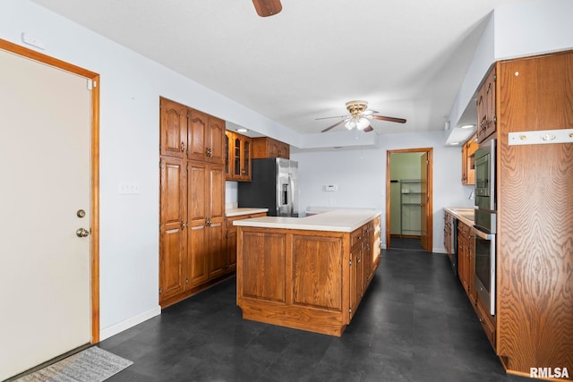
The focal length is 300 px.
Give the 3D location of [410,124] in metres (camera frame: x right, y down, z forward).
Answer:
(2.23, -1.19, 5.46)

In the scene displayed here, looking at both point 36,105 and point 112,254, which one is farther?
point 112,254

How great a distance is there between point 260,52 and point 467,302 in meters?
3.35

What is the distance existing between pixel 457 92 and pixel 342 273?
277cm

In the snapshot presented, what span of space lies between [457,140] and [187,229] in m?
4.61

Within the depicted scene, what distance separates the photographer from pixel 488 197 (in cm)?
215

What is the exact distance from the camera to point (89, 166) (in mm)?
2416

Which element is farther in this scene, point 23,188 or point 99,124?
point 99,124

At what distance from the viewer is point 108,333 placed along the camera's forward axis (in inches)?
98.7

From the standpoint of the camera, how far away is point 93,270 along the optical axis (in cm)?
241

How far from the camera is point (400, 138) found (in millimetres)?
6285

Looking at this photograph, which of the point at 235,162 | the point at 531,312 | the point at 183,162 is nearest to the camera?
the point at 531,312

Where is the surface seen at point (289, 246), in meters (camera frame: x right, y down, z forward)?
(0.03, 0.49, 2.70)

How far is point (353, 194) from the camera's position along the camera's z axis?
671 cm

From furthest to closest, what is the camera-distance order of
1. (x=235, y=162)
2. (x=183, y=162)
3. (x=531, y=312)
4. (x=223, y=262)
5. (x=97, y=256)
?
1. (x=235, y=162)
2. (x=223, y=262)
3. (x=183, y=162)
4. (x=97, y=256)
5. (x=531, y=312)

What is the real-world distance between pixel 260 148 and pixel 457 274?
3.54 m

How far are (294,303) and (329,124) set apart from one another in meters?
3.66

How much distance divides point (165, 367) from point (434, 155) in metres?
5.81

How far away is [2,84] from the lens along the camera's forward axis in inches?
75.7

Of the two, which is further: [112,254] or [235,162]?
[235,162]

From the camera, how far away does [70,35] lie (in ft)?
7.47

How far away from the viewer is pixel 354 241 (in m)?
2.75

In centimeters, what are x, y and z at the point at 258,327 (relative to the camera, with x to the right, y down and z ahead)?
(-25, 122, 271)
